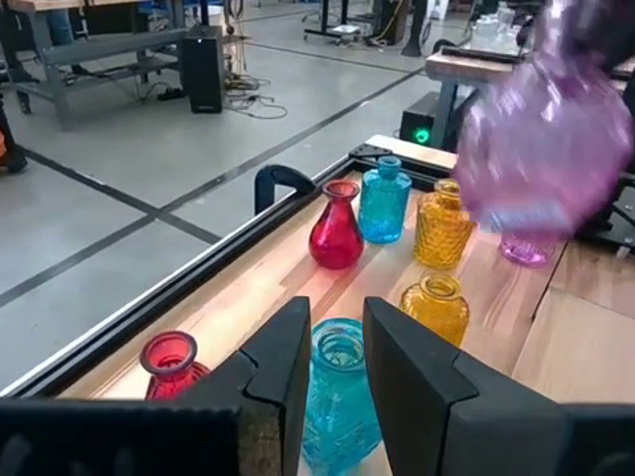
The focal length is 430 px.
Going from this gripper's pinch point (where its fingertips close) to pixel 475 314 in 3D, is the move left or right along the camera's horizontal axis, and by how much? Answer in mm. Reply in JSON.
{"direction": "right", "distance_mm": 170}

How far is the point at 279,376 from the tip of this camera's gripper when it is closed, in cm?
4.6

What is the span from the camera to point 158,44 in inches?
131.27

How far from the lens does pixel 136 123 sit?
3196 millimetres

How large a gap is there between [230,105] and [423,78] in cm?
227.6

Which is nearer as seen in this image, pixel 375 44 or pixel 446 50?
pixel 446 50

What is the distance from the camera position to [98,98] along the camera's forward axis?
3.574 m

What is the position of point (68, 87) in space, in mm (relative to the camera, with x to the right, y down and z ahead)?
(-1851, -1115, 3098)

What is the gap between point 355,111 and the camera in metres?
3.680

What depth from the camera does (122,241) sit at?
1991mm

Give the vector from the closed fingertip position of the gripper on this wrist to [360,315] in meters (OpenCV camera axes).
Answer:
(0.040, 0.065, 0.362)

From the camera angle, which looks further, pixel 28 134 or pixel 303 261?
pixel 28 134

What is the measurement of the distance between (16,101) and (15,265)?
235.0cm

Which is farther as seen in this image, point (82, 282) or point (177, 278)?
point (82, 282)

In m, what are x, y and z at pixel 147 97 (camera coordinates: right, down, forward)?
(-1.487, -1.231, 3.687)

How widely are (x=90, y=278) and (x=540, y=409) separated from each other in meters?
1.981

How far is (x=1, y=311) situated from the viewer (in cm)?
157.4

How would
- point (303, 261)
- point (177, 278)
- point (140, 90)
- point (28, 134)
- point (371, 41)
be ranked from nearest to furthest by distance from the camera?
point (177, 278), point (303, 261), point (28, 134), point (140, 90), point (371, 41)

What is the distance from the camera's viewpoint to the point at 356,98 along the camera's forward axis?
13.139 ft

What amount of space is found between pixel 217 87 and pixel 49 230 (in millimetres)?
1853

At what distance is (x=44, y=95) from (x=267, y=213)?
126.86 inches

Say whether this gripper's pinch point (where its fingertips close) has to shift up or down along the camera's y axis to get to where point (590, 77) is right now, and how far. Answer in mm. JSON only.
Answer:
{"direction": "up", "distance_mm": 82}

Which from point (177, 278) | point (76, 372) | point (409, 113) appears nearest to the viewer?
point (76, 372)

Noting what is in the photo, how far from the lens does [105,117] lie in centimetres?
327.9

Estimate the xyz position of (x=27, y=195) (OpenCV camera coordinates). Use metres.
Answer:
(-1.597, -0.237, 2.283)

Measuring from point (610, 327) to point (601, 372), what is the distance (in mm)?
65

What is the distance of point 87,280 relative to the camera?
68.89 inches
